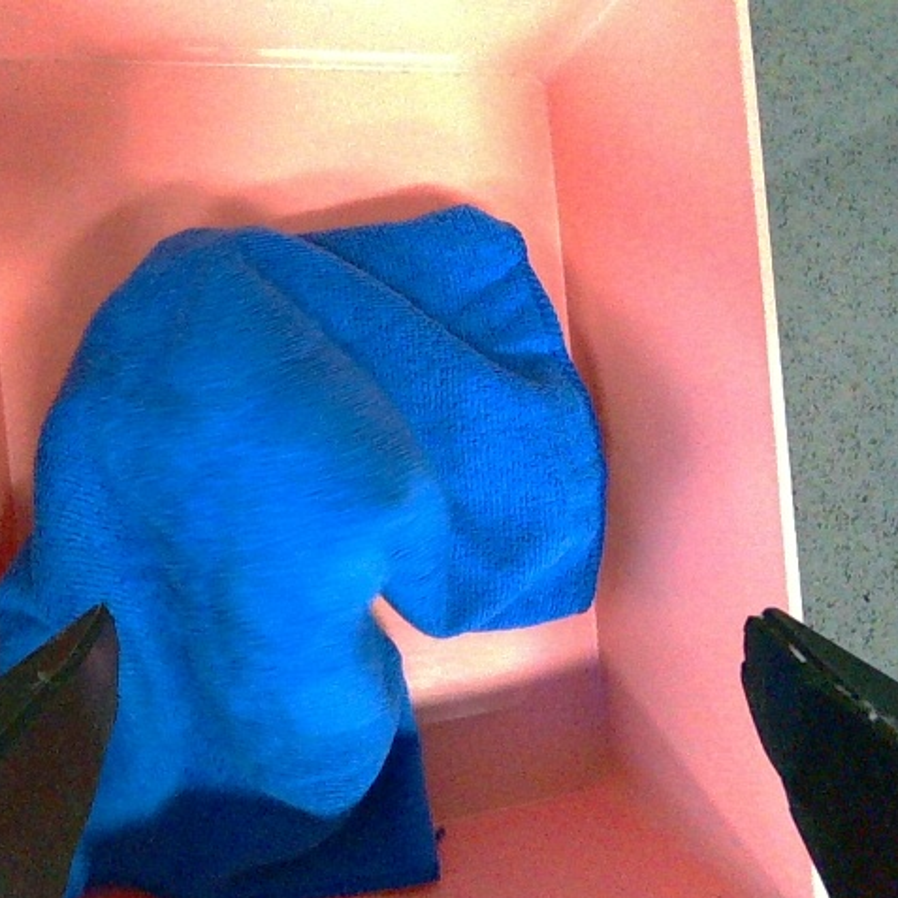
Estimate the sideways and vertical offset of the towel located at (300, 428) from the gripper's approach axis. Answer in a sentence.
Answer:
It's 0.9 inches left and 1.0 inches down in the gripper's frame.
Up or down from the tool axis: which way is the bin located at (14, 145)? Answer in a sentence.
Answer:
In the gripper's own frame, pointing straight at the bin located at (14, 145) requires the gripper to move up.
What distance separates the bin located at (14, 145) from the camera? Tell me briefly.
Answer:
Approximately 10.2 inches.
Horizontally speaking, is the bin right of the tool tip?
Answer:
no
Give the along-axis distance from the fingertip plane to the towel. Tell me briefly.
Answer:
4.2 inches more.
